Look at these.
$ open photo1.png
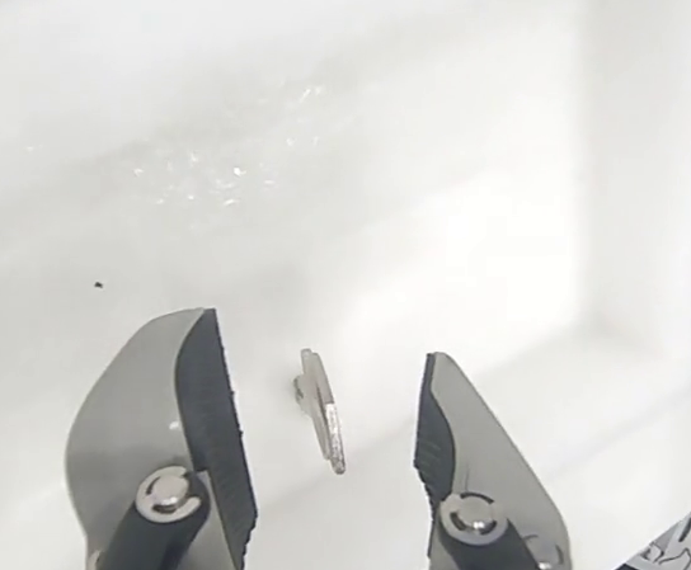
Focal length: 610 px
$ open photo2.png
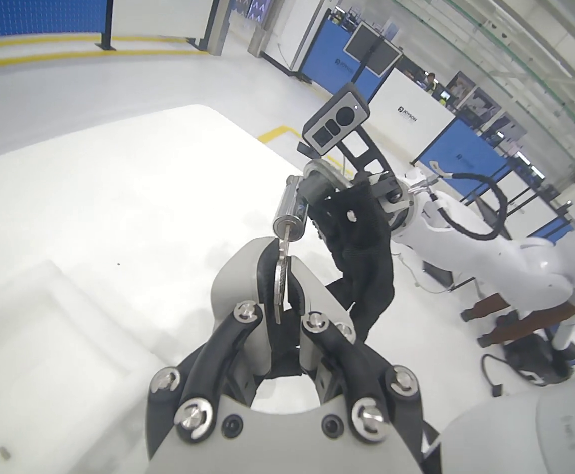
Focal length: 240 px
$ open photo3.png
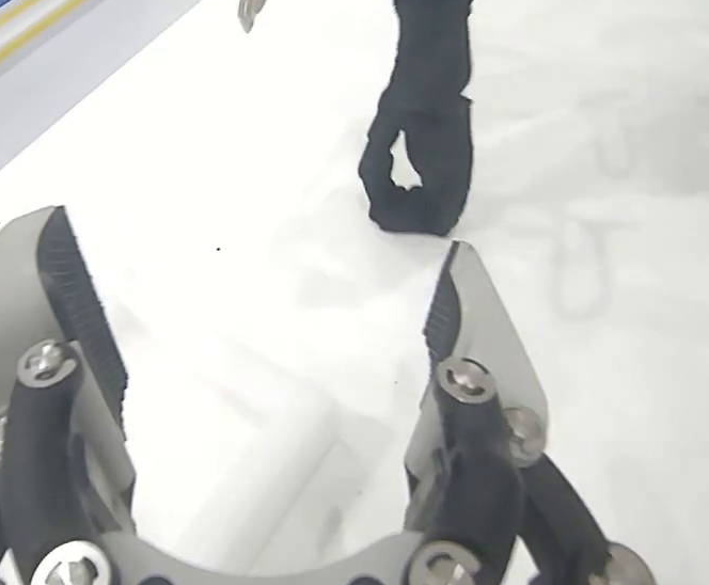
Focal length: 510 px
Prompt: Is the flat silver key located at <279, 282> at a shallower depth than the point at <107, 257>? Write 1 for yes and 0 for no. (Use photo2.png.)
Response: 1

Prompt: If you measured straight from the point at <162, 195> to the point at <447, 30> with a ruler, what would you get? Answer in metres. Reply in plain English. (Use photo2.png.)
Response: ~5.094 metres

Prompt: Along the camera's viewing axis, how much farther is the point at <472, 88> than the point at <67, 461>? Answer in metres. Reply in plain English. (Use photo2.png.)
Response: About 3.481 metres further away.

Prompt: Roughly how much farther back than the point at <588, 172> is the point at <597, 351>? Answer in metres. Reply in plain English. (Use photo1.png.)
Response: Estimated 0.029 metres.

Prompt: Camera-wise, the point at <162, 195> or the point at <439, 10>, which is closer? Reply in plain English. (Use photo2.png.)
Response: The point at <162, 195> is closer.

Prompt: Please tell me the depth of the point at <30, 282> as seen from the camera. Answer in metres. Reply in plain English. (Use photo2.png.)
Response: 0.224 metres from the camera.

